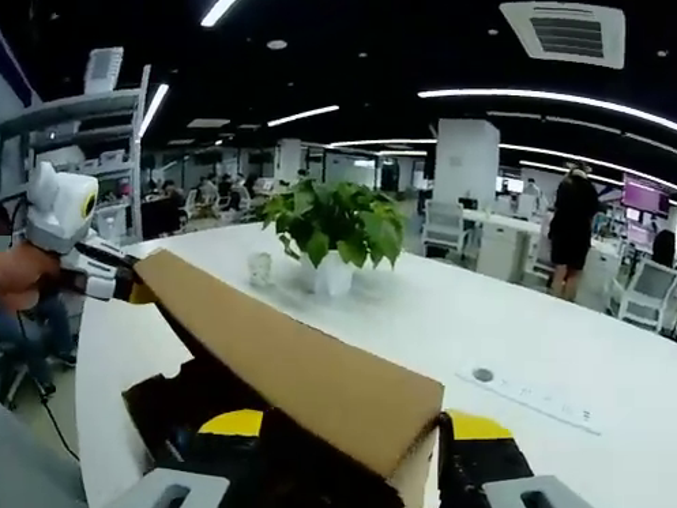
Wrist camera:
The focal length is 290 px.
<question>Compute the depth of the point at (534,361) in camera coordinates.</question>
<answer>45 cm</answer>
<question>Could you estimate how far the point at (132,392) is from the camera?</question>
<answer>24 cm</answer>
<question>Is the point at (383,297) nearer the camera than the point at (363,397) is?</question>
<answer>no</answer>
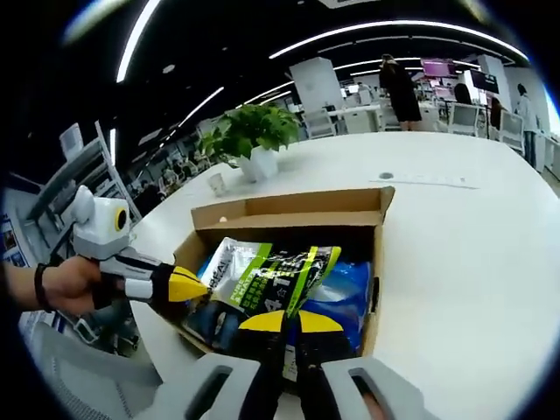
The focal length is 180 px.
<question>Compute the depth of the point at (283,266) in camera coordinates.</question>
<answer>16 cm</answer>
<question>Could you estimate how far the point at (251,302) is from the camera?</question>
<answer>15 cm</answer>
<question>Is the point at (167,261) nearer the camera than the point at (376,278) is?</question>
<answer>no</answer>
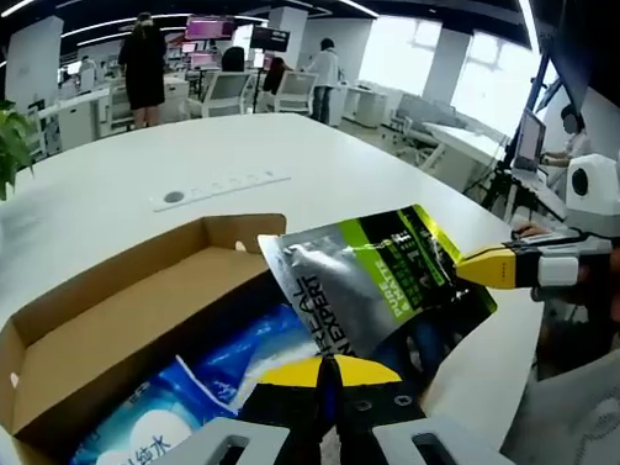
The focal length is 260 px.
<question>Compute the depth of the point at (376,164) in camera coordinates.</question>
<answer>73 cm</answer>
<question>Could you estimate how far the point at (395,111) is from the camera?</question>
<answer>423 cm</answer>
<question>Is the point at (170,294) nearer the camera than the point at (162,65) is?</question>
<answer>yes</answer>
